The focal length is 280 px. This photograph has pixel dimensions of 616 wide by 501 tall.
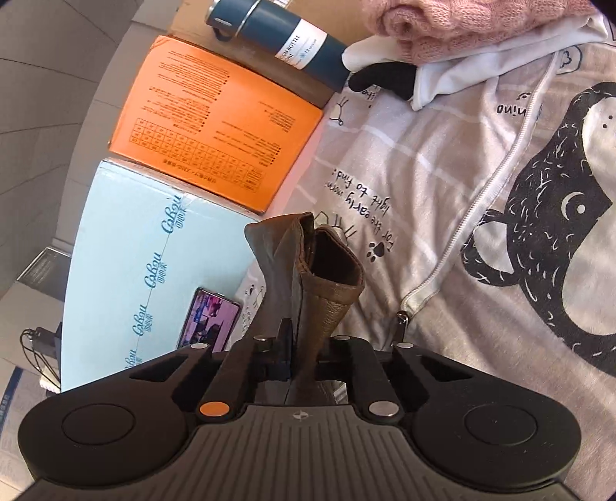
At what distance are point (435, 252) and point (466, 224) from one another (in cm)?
2.6

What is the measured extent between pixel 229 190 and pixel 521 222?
1.363 ft

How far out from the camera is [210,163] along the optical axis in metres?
0.418

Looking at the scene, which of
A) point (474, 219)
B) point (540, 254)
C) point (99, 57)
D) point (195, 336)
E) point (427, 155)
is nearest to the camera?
point (540, 254)

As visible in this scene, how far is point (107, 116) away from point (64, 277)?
2262mm

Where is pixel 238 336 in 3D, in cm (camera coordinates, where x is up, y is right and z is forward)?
(-11.0, -8.2, 37.9)

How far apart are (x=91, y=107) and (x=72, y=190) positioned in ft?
3.984

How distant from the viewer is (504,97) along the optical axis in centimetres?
13.0

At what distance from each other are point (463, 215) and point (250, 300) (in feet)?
1.010

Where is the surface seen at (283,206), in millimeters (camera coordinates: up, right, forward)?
(73, -22, 420)

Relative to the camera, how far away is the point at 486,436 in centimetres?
4.1

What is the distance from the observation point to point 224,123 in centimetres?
38.8

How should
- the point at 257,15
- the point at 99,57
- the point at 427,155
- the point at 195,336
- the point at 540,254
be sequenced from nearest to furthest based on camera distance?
the point at 540,254 < the point at 427,155 < the point at 257,15 < the point at 195,336 < the point at 99,57

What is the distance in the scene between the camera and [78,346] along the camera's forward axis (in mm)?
363

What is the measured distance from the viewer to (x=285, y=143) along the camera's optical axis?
425mm

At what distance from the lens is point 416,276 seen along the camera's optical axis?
0.164 metres

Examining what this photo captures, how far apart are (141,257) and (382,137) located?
0.354 metres

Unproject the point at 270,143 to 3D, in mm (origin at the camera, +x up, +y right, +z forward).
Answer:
(174, -43, 420)

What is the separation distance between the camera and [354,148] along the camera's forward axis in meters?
0.237

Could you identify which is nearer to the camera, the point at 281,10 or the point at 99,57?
the point at 281,10

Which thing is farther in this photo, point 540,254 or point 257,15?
point 257,15

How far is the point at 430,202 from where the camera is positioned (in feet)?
0.561

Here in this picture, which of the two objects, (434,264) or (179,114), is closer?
(434,264)
